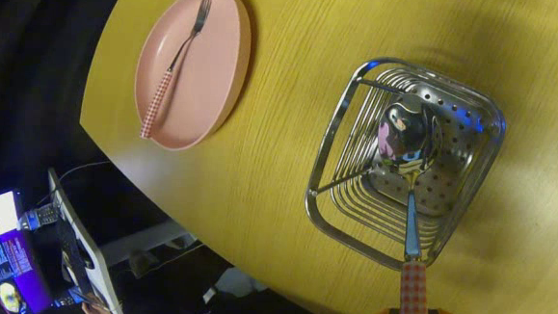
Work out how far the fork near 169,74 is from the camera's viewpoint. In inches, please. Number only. 14.9
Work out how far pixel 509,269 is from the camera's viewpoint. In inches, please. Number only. 6.9
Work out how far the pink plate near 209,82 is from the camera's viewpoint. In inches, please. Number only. 13.2
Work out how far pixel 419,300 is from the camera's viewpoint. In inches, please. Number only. 4.2
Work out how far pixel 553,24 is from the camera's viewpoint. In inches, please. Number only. 5.7
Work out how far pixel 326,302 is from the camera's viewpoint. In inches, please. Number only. 11.4
